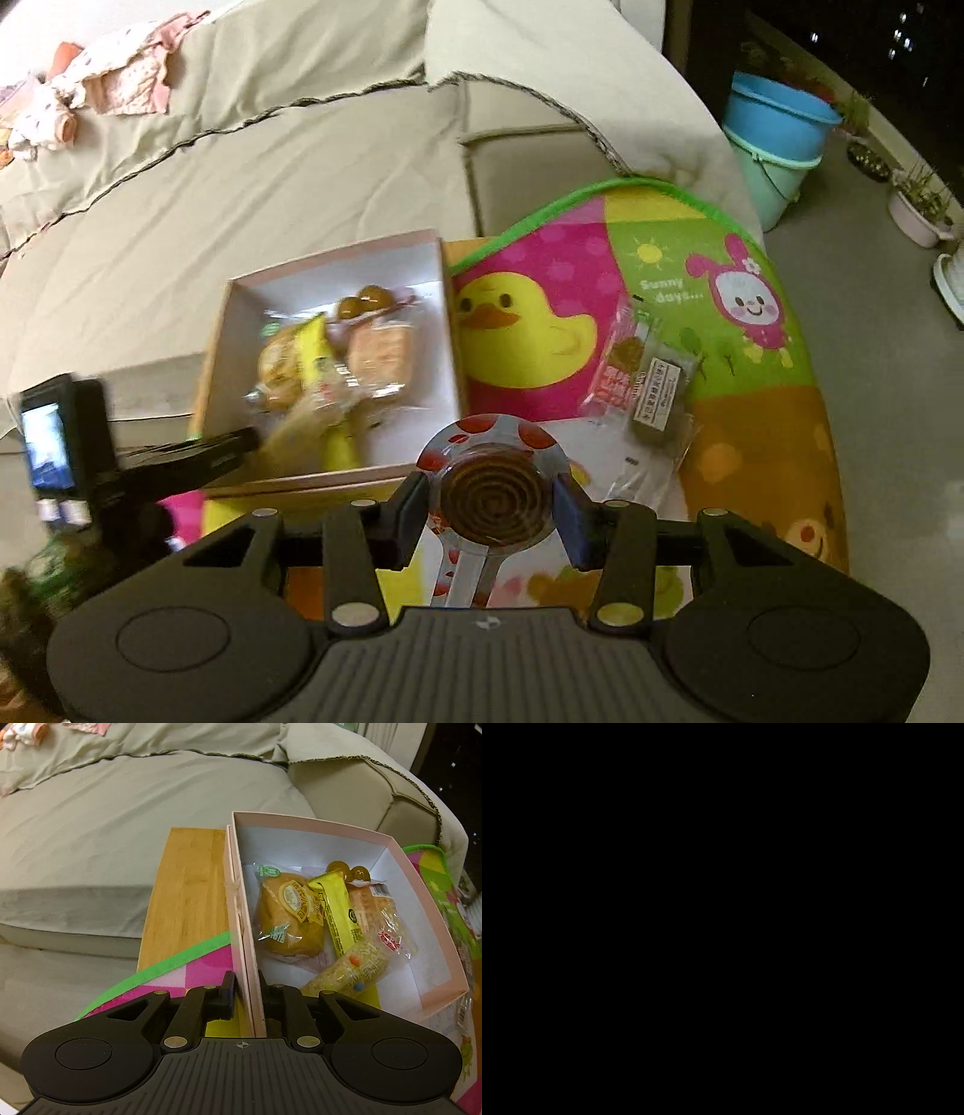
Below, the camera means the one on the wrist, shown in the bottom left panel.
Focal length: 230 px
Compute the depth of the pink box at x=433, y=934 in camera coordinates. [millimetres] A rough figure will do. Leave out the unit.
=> 163
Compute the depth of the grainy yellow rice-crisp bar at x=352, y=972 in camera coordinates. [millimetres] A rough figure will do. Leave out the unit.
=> 140
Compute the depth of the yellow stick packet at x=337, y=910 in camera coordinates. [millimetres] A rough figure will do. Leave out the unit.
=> 167
